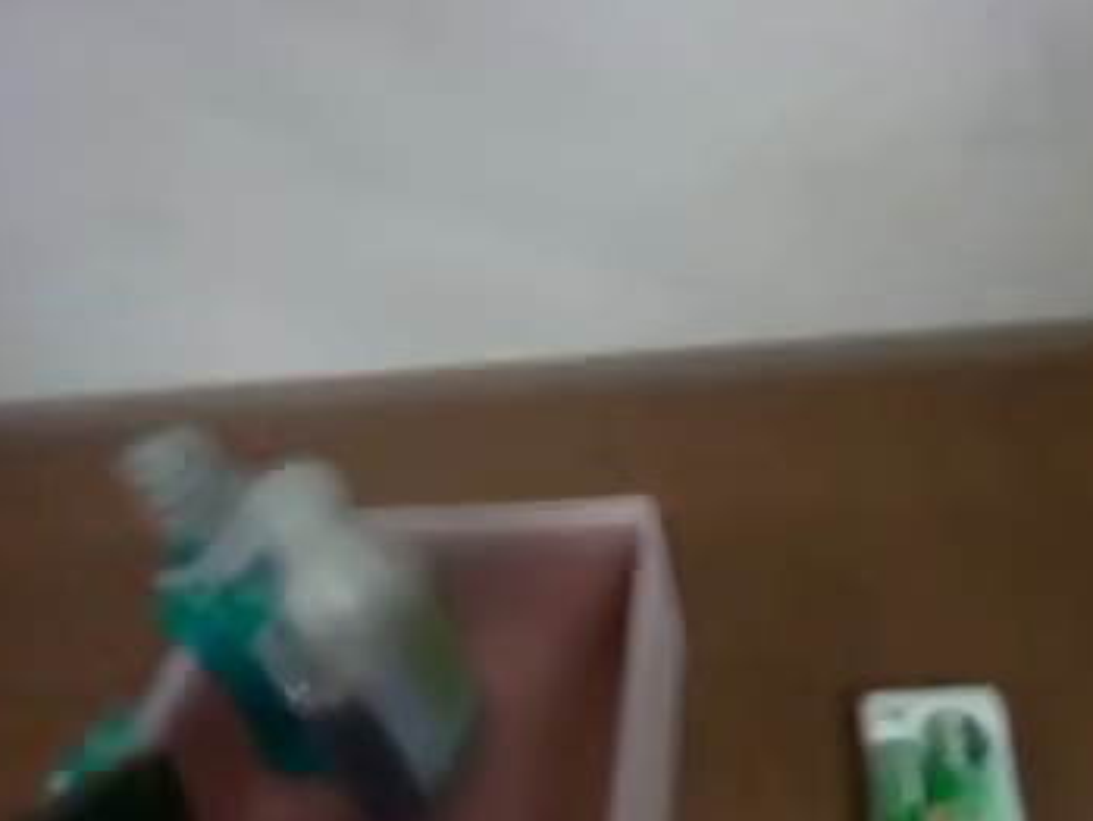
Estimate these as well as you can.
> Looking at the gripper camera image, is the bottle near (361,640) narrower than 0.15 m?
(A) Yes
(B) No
(A)
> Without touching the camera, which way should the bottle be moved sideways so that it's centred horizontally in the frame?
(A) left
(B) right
(B)
